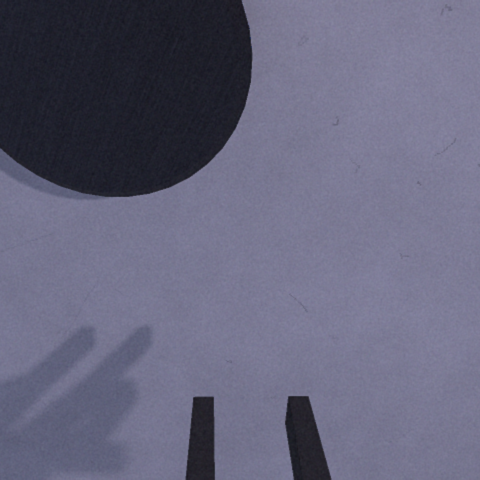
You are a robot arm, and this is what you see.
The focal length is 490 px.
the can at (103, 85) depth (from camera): 13.6 cm
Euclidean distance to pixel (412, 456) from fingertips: 23.8 cm
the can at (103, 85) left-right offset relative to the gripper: left by 4.0 cm
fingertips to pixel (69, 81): 10.1 cm
